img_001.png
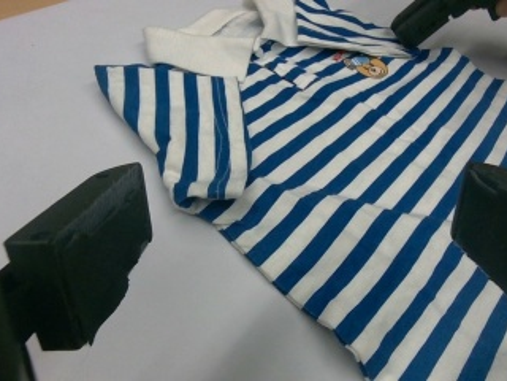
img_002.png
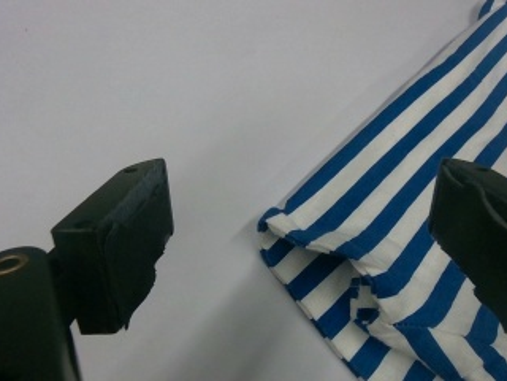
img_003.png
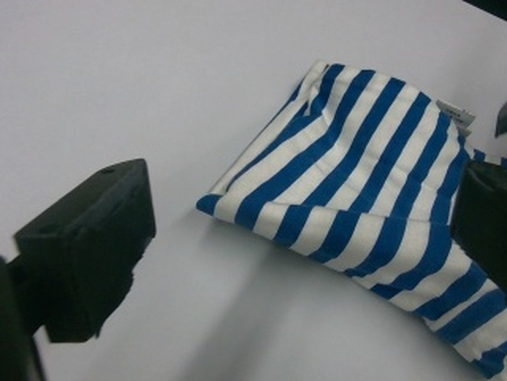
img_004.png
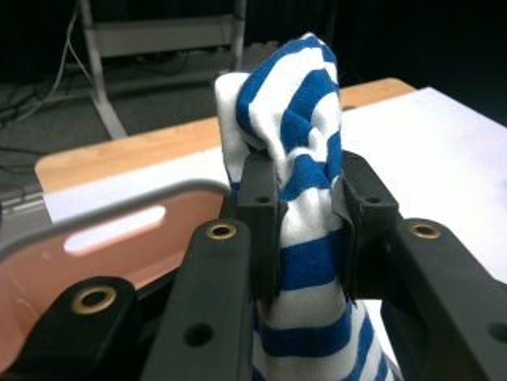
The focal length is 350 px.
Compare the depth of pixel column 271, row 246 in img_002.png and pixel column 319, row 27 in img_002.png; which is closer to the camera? Pixel column 271, row 246 in img_002.png
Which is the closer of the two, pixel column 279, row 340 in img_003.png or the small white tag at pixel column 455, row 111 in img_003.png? Pixel column 279, row 340 in img_003.png
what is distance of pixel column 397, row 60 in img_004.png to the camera 133.5 centimetres
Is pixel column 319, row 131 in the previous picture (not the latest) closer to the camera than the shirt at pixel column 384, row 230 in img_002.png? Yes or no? No
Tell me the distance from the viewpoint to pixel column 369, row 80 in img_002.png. 21.1 centimetres
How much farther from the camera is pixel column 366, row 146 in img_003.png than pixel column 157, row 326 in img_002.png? 5.7 centimetres
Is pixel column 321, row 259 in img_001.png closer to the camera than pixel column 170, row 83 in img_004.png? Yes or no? Yes
